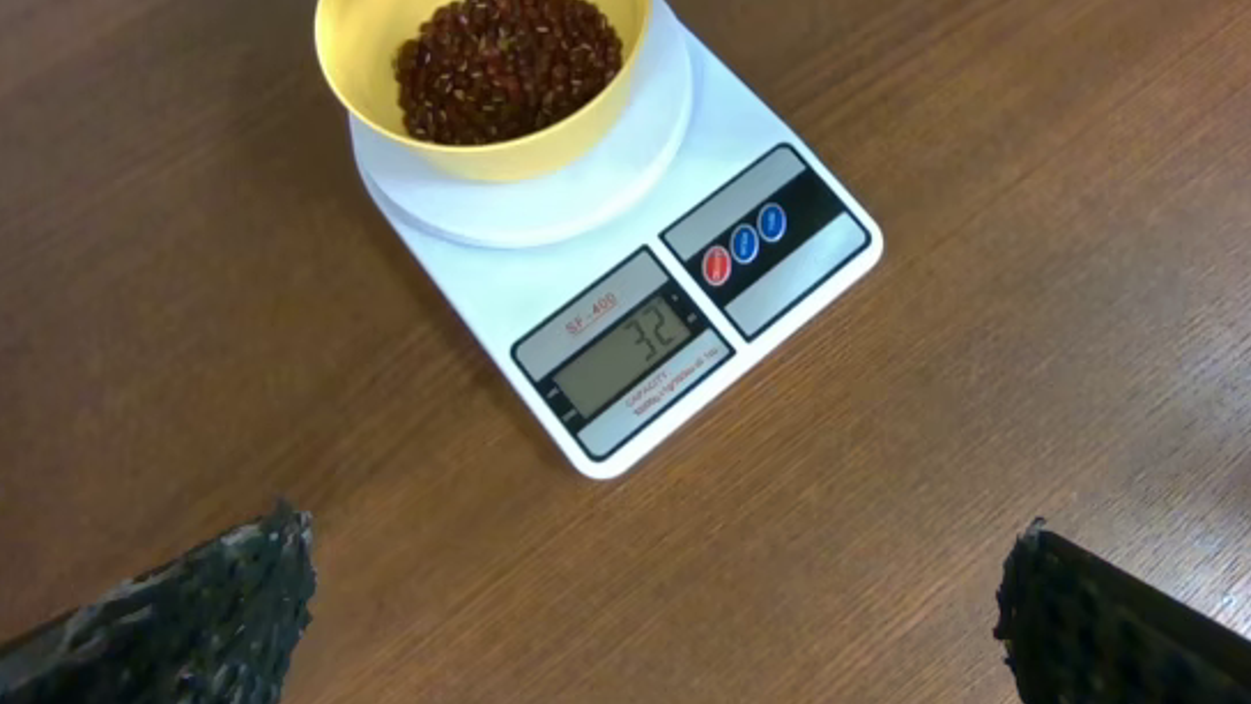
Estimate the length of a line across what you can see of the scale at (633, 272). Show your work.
True size ≈ 15.2 cm
Edge pixels: (461, 316), (751, 90)
Apparent size = √((751 − 461)² + (316 − 90)²) = 368 px
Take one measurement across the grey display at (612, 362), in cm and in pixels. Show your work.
True size ≈ 5.2 cm
Edge pixels: (568, 398), (675, 314)
Apparent size = √((675 − 568)² + (398 − 314)²) = 136 px
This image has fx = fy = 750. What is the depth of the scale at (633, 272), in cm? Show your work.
Distance from the camera = focal length × true size / apparent size = 750 × 15.2 / 368 = 31.0 cm
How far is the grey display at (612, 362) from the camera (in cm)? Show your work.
Distance from the camera = focal length × true size / apparent size = 750 × 5.2 / 136 = 28.7 cm
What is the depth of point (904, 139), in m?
0.33
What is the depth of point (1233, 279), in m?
0.30
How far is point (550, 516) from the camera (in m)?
0.28
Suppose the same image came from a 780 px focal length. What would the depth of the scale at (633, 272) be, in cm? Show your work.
Distance from the camera = focal length × true size / apparent size = 780 × 15.2 / 368 = 32.2 cm
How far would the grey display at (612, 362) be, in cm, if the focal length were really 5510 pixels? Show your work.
Distance from the camera = focal length × true size / apparent size = 5510 × 5.2 / 136 = 210.7 cm
